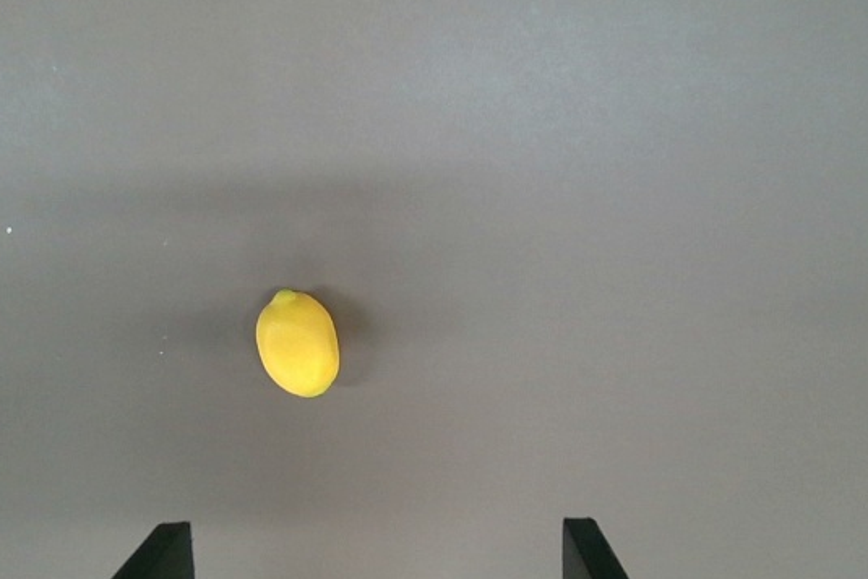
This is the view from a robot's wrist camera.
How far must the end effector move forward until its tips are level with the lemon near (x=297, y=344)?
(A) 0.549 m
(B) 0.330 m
(B) 0.330 m
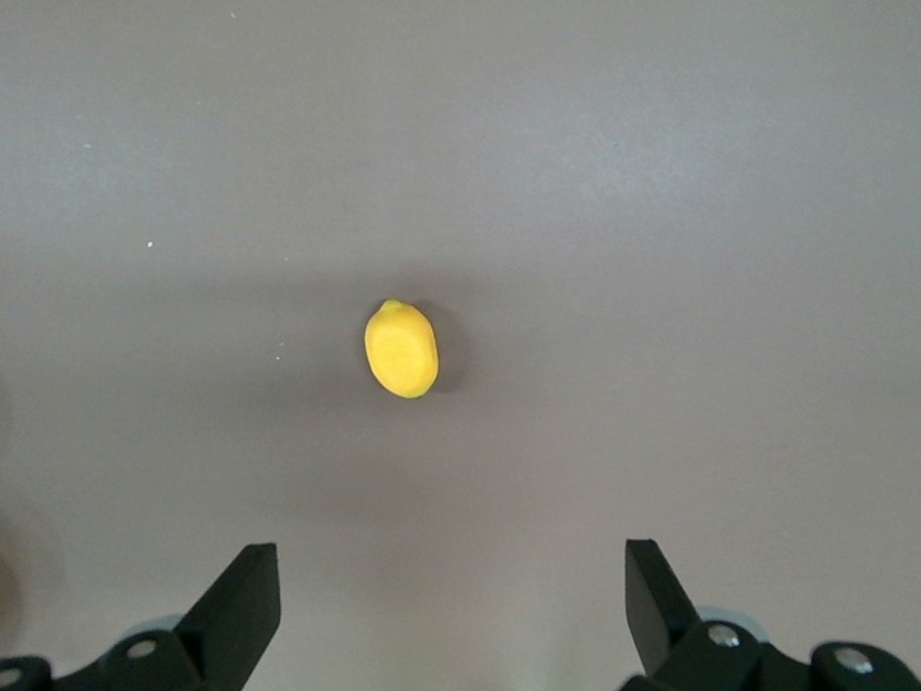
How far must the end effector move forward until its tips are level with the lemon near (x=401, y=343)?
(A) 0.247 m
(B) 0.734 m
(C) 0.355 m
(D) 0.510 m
(C) 0.355 m
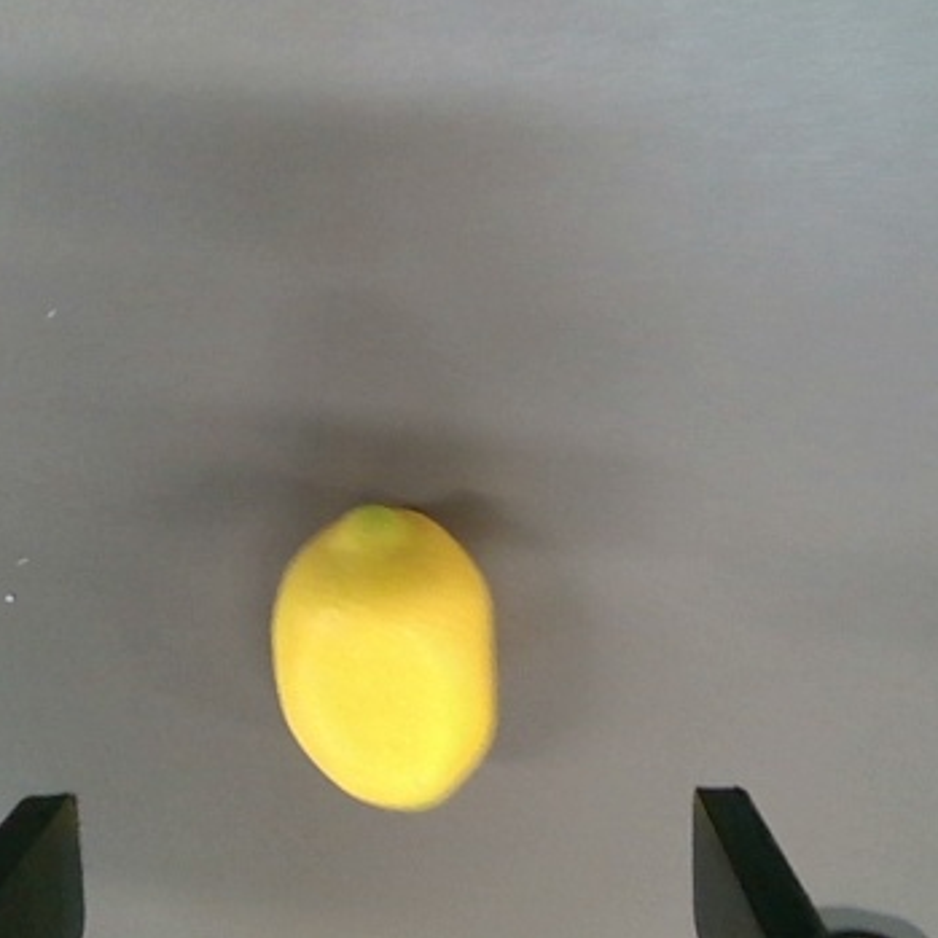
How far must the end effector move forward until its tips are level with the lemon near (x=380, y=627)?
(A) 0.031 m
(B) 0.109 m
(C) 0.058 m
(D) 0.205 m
(B) 0.109 m
